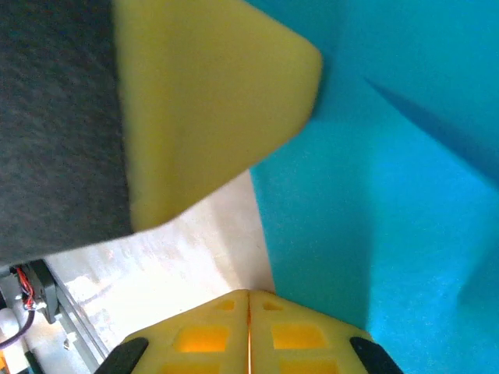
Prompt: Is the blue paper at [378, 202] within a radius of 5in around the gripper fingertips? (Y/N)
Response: Y.

